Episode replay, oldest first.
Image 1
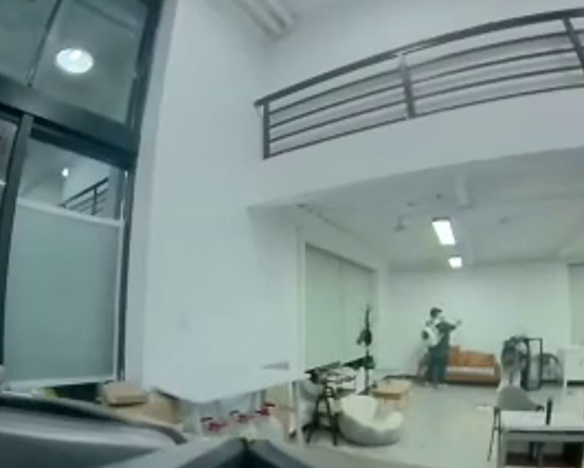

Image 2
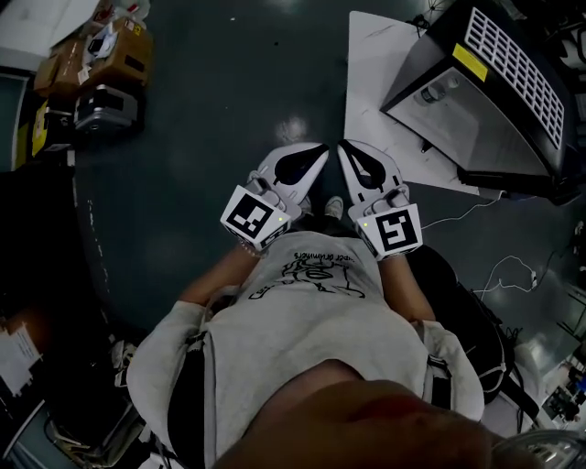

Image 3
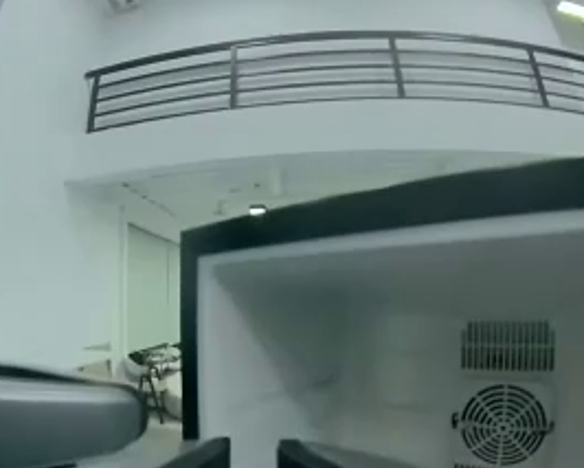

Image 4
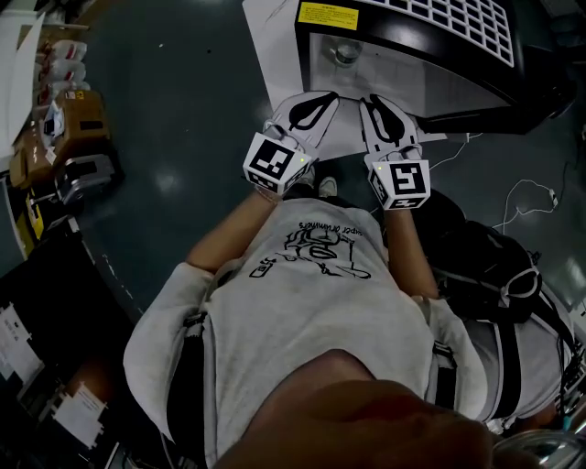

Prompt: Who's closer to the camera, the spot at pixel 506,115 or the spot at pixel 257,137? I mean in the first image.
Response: The spot at pixel 506,115

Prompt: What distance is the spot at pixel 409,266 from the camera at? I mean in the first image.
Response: 7.04 m

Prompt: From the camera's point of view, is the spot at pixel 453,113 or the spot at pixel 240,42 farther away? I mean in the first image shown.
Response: The spot at pixel 240,42

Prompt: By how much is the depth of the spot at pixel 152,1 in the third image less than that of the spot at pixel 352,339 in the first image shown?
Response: 2.35 m

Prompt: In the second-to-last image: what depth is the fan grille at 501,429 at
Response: 0.25 m

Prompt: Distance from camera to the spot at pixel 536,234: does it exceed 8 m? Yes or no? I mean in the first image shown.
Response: No

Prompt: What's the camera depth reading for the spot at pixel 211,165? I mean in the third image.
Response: 2.80 m

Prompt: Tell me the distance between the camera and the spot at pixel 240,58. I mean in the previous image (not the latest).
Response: 3.11 m

